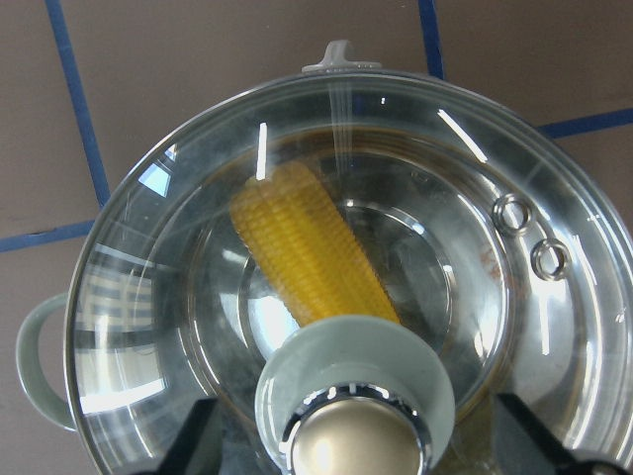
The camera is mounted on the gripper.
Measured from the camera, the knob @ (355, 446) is 135 mm away.
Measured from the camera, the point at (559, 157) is 178 mm away.
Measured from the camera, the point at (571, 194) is 182 mm away.
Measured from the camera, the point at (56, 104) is 315 mm away.
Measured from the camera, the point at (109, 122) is 315 mm away.
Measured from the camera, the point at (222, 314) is 274 mm away.
